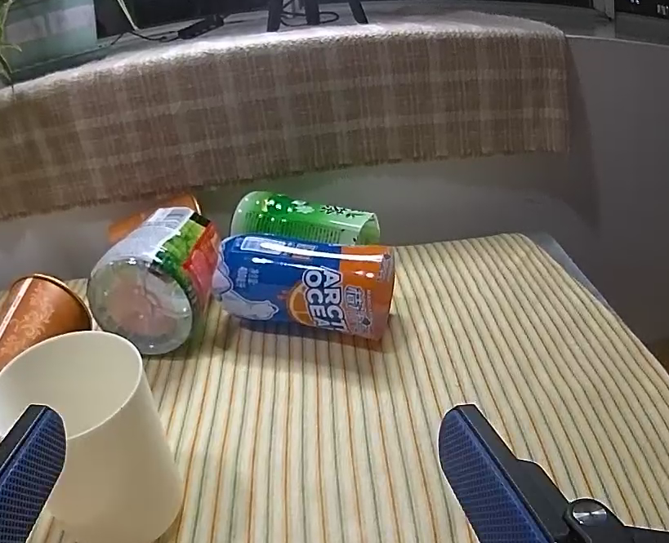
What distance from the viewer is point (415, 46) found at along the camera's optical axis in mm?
417

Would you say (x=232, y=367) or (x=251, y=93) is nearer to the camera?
(x=232, y=367)

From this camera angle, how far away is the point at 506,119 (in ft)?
1.501

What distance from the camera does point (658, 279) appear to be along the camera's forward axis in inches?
23.82

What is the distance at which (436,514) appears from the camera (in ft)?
0.739

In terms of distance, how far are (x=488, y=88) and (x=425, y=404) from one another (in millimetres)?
306

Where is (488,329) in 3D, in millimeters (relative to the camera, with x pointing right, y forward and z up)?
(113, 352, -41)

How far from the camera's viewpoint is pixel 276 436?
0.904 feet

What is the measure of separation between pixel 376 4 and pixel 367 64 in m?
0.823

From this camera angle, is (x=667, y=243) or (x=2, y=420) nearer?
(x=2, y=420)

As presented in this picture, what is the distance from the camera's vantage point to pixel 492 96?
446 mm

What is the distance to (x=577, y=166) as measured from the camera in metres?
0.502

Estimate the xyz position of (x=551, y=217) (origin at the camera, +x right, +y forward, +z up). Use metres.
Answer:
(0.247, 0.529, 0.059)

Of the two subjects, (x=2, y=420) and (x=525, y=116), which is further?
(x=525, y=116)

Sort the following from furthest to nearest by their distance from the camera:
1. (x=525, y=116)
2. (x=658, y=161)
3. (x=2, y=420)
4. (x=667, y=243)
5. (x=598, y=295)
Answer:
1. (x=667, y=243)
2. (x=658, y=161)
3. (x=525, y=116)
4. (x=598, y=295)
5. (x=2, y=420)

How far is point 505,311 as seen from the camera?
1.206ft

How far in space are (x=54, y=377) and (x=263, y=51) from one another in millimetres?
320

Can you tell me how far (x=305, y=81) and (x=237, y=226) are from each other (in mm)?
143

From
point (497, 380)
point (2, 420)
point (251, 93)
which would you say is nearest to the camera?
point (2, 420)

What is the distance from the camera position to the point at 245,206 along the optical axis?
1.350 feet

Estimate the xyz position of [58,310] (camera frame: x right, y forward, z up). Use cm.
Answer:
(-18.6, 30.3, -2.7)

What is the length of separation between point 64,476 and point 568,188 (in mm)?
537

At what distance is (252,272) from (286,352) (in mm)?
60
